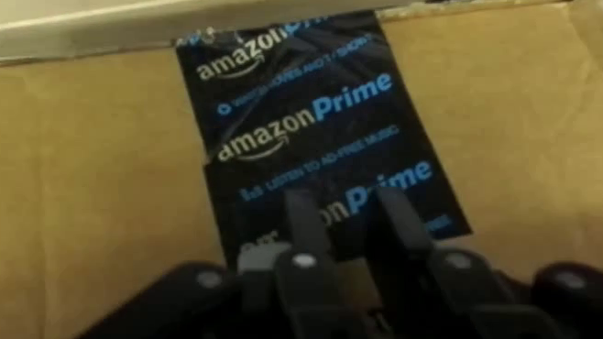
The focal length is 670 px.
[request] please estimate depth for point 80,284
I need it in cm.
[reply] 17.4 centimeters.
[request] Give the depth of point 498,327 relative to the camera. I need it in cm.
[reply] 10.5 centimeters.
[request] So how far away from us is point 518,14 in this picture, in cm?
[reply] 24.4 centimeters.
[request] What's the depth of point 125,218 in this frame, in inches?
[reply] 7.3 inches.
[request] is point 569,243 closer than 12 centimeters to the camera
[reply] No.
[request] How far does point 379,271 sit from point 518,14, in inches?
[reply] 4.8 inches.
